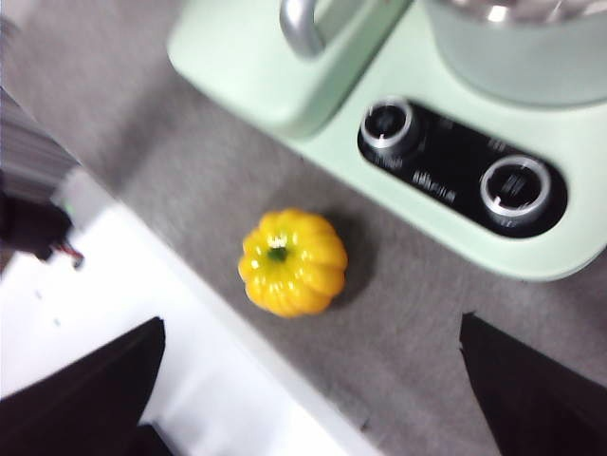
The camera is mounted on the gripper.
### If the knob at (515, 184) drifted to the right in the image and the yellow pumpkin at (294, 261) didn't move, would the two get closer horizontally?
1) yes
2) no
2

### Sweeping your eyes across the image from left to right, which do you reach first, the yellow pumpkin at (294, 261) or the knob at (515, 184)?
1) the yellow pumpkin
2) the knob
1

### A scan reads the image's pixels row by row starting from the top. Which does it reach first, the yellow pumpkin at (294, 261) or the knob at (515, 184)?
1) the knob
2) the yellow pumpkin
1

